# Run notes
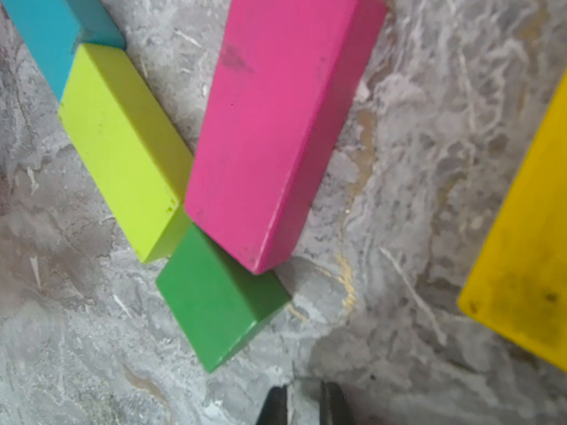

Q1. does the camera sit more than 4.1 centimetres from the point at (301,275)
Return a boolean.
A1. True

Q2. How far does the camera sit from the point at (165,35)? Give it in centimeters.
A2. 11.2 centimetres

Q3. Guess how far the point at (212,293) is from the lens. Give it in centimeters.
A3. 9.8 centimetres

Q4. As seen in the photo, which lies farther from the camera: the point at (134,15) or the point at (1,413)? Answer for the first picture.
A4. The point at (1,413)

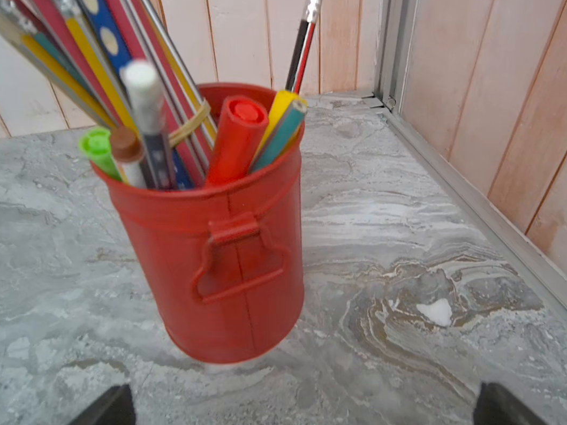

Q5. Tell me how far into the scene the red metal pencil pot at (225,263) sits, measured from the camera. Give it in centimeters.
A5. 15.4 centimetres

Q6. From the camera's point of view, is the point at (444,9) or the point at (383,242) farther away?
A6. The point at (444,9)

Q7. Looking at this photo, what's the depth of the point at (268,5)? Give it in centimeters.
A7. 42.2 centimetres

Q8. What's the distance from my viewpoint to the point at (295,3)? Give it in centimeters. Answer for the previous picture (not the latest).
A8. 6.7 centimetres

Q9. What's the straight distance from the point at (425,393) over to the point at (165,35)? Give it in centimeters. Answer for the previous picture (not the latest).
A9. 11.7 centimetres

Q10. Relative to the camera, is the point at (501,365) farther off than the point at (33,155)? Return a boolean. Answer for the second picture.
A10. False

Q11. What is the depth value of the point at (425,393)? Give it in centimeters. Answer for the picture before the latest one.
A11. 8.2 centimetres

